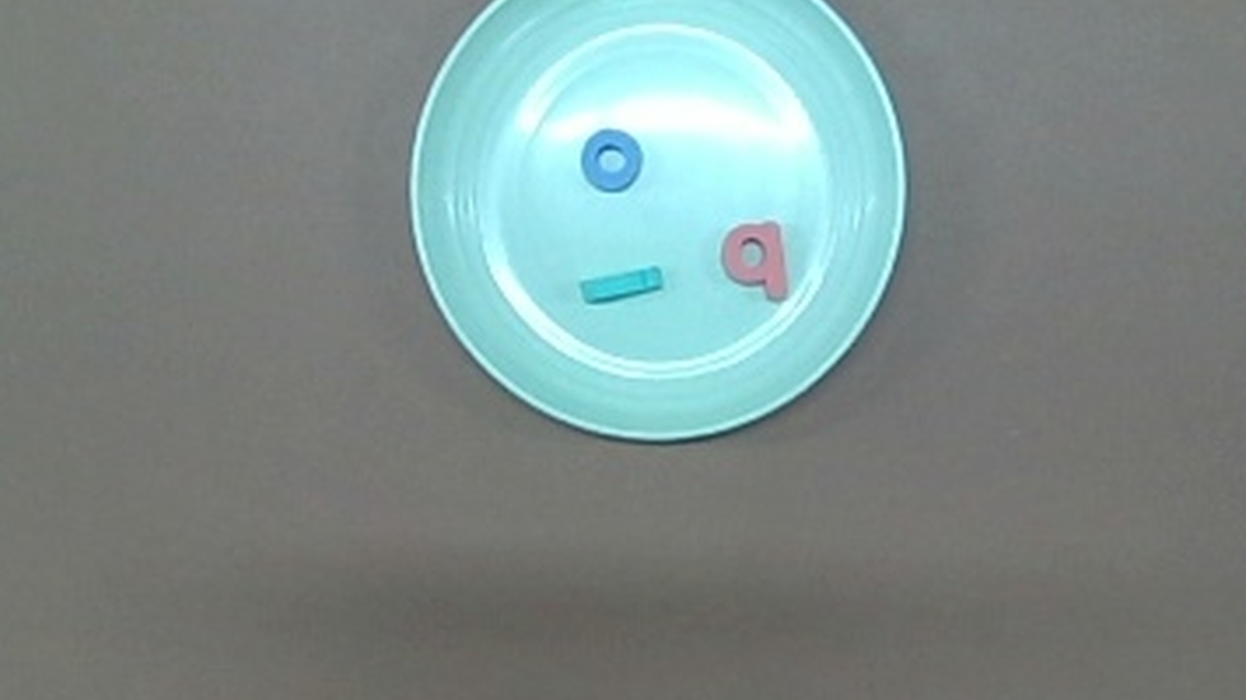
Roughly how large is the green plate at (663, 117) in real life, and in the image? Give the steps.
Real size ≈ 19.7 cm
Edge pixels: (483, 363), (831, 15)
Apparent size = √((831 − 483)² + (363 − 15)²) = 492 px
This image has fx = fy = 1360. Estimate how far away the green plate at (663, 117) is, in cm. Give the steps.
Distance = focal length × real size / apparent size = 1360 × 19.7 / 492 = 54.5 cm
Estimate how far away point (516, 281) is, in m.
0.566
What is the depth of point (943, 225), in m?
0.563
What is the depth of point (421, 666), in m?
0.598
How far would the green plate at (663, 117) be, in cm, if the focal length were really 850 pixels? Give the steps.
Distance = focal length × real size / apparent size = 850 × 19.7 / 492 = 34.0 cm
